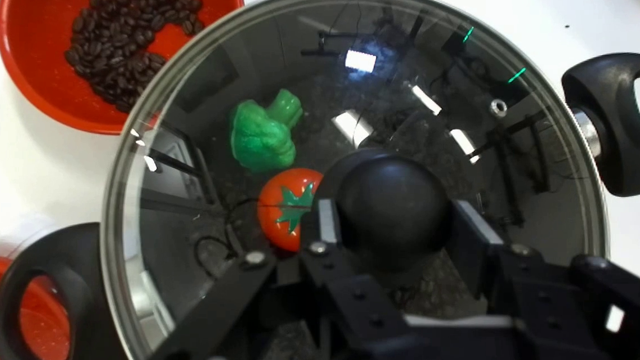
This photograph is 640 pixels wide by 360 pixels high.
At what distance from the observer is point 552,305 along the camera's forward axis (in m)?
0.10

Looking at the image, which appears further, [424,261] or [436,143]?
[436,143]

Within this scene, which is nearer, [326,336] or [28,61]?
[326,336]

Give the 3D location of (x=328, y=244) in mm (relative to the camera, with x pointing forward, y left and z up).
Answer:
(127, -3, -20)

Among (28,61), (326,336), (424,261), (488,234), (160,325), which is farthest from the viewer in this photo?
(28,61)

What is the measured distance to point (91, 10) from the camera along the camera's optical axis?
32.2 cm

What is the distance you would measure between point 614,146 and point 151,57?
1.055ft

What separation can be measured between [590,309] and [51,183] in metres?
0.35

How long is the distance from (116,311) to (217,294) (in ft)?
0.37

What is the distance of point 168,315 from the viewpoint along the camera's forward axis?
0.20 meters

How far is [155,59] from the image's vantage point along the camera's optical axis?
12.62 inches

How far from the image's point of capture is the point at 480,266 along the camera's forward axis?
0.14 m

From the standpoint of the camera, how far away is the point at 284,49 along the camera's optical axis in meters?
0.23

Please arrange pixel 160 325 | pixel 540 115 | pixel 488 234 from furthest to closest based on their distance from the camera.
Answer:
pixel 540 115 → pixel 160 325 → pixel 488 234

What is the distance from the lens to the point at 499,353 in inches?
3.49

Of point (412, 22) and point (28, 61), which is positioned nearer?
point (412, 22)

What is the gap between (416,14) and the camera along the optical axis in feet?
0.75

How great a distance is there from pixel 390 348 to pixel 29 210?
328 millimetres

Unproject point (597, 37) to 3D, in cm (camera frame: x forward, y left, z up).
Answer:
(36.1, -24.1, 12.4)

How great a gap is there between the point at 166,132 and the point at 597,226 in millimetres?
228

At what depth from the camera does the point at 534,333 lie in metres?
0.09

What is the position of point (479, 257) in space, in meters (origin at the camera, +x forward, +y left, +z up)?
(0.138, -0.053, -0.026)

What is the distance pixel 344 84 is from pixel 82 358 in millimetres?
196
